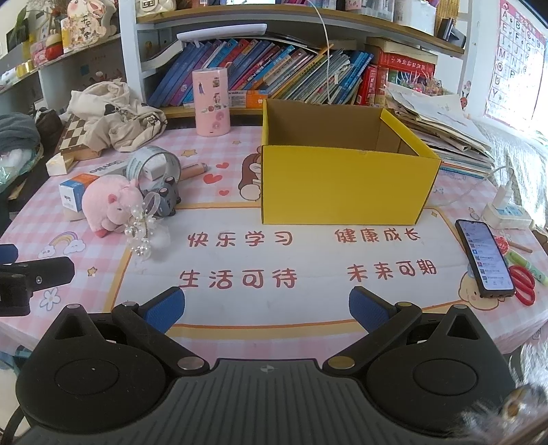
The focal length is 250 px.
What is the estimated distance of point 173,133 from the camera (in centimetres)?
60.8

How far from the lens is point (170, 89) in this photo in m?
0.635

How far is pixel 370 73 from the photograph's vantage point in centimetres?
59.5

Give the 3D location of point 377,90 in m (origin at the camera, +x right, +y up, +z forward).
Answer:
(0.345, 0.424, 0.648)

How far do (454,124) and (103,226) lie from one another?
758 mm

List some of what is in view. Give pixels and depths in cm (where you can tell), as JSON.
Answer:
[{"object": "pearl hair ornament", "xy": [144, 228], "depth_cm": 28.3}, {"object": "phone", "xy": [484, 257]}, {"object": "power strip", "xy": [507, 212]}, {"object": "pink cylinder tin", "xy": [211, 101], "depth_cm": 52.2}, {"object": "pink checked desk mat", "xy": [308, 260], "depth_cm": 31.0}, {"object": "small grey toy", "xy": [167, 199], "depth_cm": 34.9}]

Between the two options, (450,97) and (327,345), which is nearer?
(327,345)

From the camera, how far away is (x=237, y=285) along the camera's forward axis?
0.281 meters

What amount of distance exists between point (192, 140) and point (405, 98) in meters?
0.542

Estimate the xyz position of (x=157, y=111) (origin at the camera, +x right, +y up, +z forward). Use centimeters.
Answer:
(-28.1, 30.7, 58.3)

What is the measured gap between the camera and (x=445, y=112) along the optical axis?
0.537 meters

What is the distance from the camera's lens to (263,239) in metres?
0.334

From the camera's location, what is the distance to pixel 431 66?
22.14 inches

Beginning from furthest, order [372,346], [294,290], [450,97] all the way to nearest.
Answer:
[450,97] > [294,290] > [372,346]

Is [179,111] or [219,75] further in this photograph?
[179,111]

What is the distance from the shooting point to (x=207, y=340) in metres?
0.232

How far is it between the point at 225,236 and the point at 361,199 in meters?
0.188

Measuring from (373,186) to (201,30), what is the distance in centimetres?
52.0
